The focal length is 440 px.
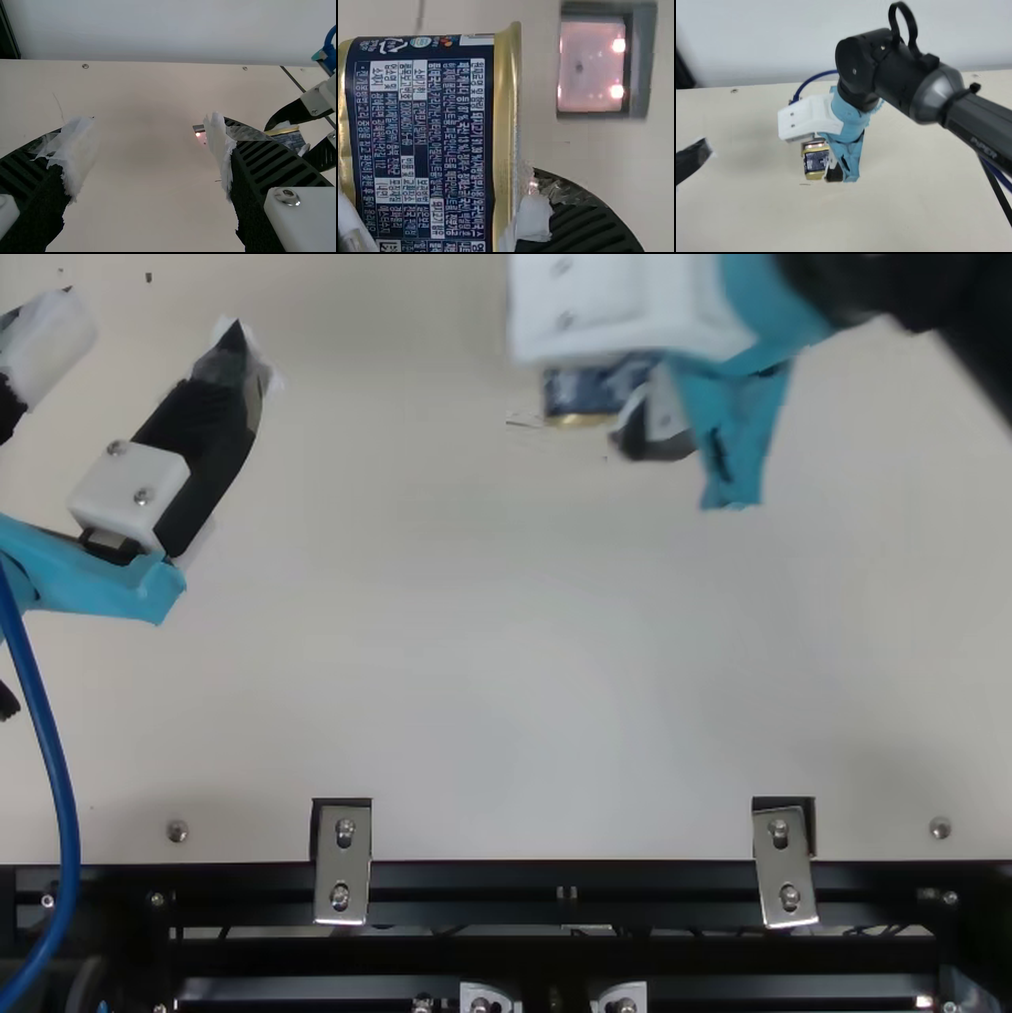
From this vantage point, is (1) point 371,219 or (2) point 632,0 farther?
(2) point 632,0

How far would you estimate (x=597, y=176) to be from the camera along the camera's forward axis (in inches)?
9.84

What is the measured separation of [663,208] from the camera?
261mm

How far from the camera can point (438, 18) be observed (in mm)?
221

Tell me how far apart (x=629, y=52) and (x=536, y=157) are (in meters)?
0.074

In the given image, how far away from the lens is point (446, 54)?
10.0cm

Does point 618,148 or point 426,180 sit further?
point 618,148

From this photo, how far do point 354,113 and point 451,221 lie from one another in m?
0.035

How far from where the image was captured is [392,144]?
10.2 cm

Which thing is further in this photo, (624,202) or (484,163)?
(624,202)

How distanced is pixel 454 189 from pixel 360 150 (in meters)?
0.025

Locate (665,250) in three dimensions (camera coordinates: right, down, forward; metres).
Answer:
(0.097, 0.076, 0.265)

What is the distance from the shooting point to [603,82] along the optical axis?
0.244m

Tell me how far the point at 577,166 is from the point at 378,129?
0.533 ft

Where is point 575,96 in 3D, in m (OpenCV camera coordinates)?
(0.037, -0.015, 0.241)

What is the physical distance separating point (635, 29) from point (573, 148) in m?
0.070

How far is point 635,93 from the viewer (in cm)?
24.8

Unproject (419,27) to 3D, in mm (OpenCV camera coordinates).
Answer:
(-44, -49, 220)

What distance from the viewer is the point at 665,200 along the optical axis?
0.261 meters

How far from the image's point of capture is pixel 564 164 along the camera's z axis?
0.804ft

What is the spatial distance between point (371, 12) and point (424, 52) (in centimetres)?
12.9
